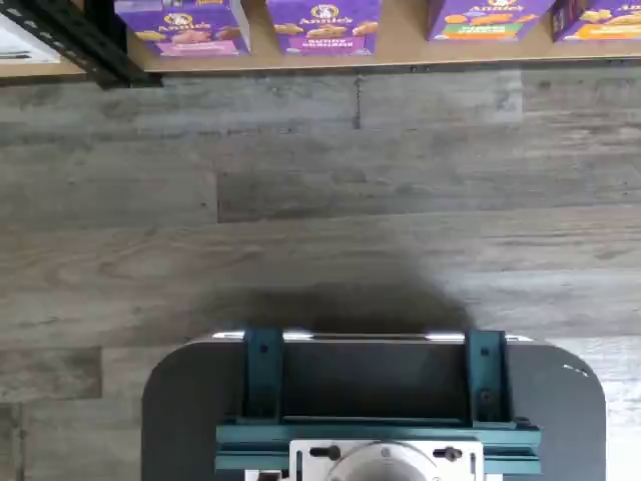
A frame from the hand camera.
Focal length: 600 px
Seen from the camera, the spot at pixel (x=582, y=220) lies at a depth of 0.981 m.
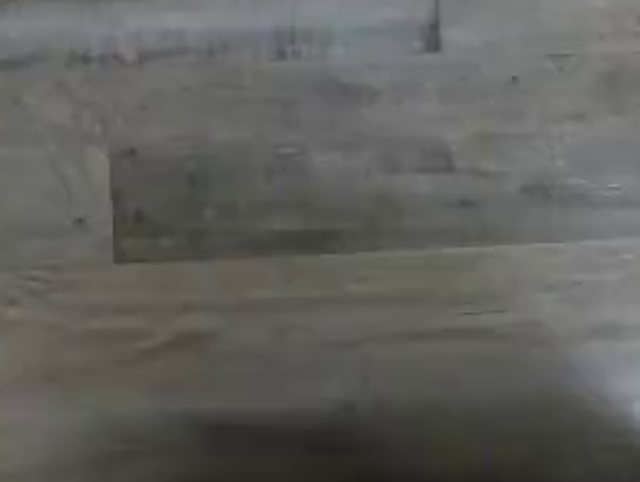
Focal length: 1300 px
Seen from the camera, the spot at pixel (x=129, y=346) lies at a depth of 0.950 m.
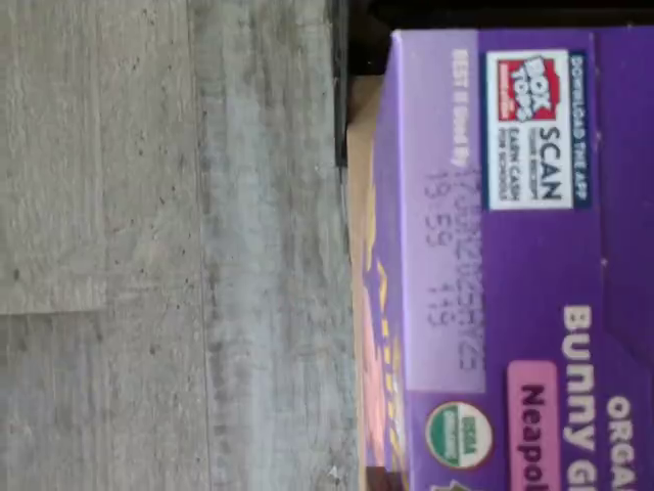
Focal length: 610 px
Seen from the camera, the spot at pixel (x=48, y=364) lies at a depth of 0.369 m.
